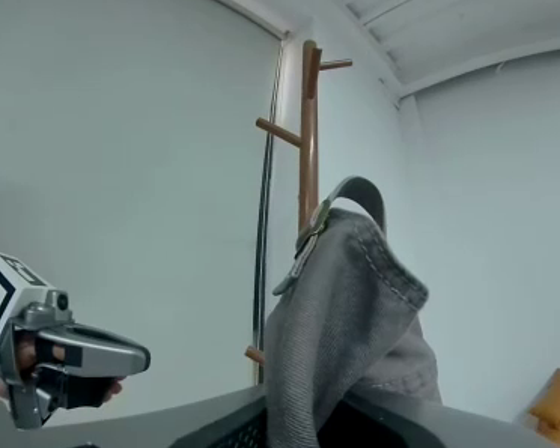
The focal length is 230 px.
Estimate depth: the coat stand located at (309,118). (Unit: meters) ~0.402 meters
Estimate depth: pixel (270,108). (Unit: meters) ~1.041 meters
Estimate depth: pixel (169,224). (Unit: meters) ~0.708 meters
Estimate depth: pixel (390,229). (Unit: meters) ~1.093 meters
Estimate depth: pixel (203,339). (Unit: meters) ~0.691 meters
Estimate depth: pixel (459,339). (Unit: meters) ~0.956 meters
